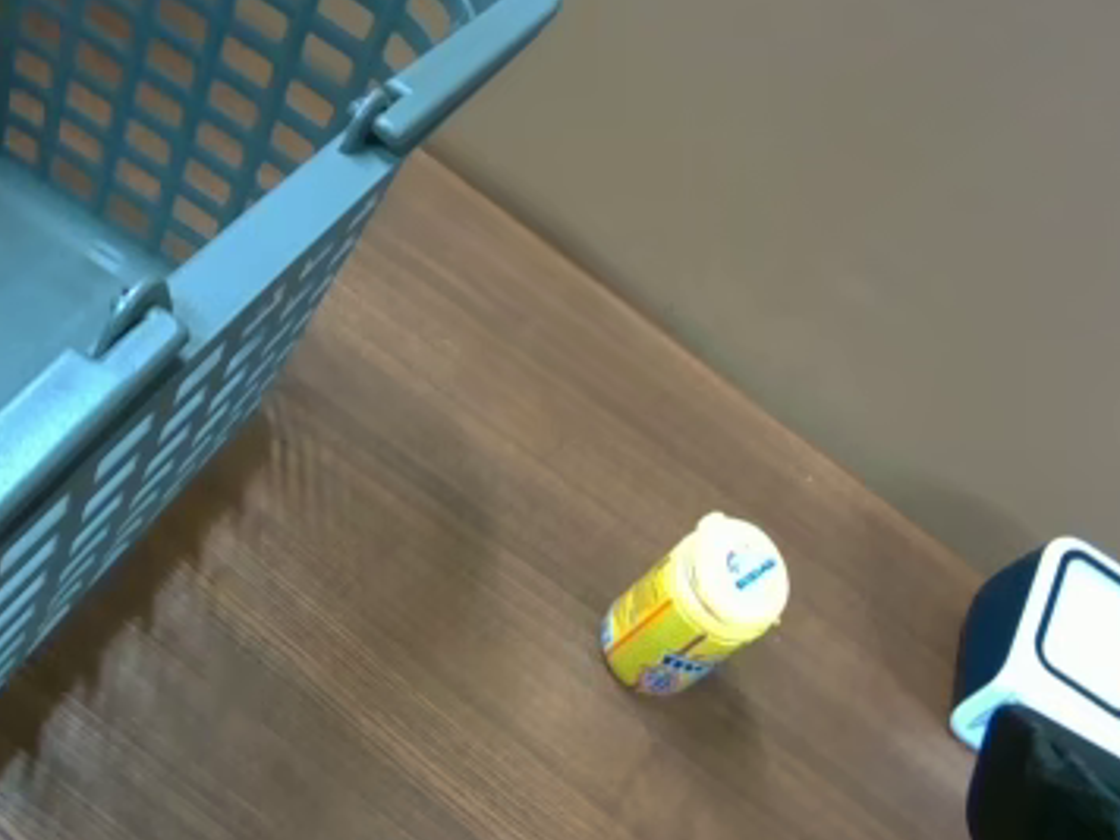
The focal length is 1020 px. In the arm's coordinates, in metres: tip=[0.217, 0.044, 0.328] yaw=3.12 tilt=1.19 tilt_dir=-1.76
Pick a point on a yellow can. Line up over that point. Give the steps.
Yellow can: at (703, 602)
Spot straight below the gripper: below the picture
Error right in the picture: about 0.224 m
Error up in the picture: about 0.197 m
Picture right, in the arm's axes = (cos(yaw), sin(yaw)) = (cos(3.12), sin(3.12)) = (-1.000, 0.022)
Picture up, in the arm's axes = (-sin(yaw), cos(yaw)) = (-0.022, -1.000)
Move = error right * picture right + error up * picture up = 0.224 * (-1.000, 0.022) + 0.197 * (-0.022, -1.000) = (-0.228, -0.192) m
Target = tip + move = (0.217, 0.044) + (-0.228, -0.192) = (-0.011, -0.148) m
Length of the move = sqrt((-0.228)^2 + (-0.192)^2) = 0.298 m
Lined up before moving (within 0.02 m)? 0.298 >= 0.02, so no
